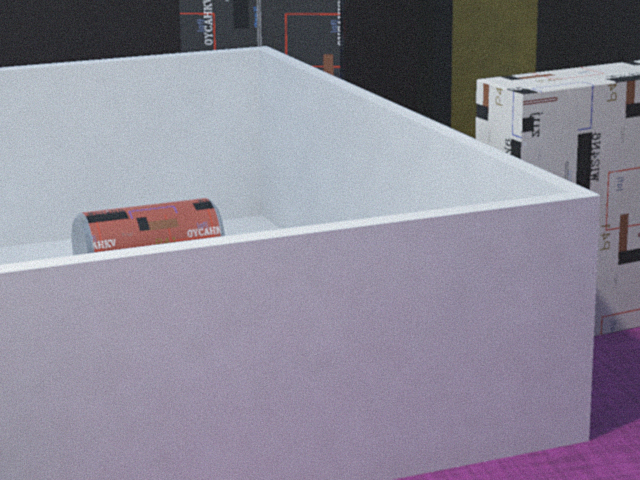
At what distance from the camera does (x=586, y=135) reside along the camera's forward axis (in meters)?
1.158

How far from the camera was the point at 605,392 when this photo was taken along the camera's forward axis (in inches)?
43.58

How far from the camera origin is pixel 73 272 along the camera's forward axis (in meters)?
0.856

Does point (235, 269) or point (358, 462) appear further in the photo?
point (358, 462)

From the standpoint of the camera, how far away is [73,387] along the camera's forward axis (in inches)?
34.43

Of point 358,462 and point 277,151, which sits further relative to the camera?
point 277,151

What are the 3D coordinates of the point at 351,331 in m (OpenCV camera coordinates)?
(0.019, 0.055, 0.935)

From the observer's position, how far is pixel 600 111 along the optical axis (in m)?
1.159

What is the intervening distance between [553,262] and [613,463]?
13.7cm

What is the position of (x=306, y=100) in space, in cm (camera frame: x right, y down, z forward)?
(-1.2, -12.6, 139.1)

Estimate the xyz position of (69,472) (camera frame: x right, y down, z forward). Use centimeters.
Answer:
(-14.4, 13.4, 88.8)

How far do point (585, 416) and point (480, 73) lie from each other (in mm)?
4201

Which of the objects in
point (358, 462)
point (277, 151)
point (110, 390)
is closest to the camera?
point (110, 390)

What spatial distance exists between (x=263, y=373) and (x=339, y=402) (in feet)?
0.184

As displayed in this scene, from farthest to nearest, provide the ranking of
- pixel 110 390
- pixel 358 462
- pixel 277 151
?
pixel 277 151 > pixel 358 462 > pixel 110 390

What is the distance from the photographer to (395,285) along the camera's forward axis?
3.077ft

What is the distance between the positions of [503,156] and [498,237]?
0.134 meters

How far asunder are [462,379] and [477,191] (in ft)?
0.588

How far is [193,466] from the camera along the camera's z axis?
918 mm

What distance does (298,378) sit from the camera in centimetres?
92.9

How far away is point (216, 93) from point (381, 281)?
59.4cm

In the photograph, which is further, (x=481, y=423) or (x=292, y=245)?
(x=481, y=423)

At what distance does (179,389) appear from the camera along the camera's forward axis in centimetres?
90.1
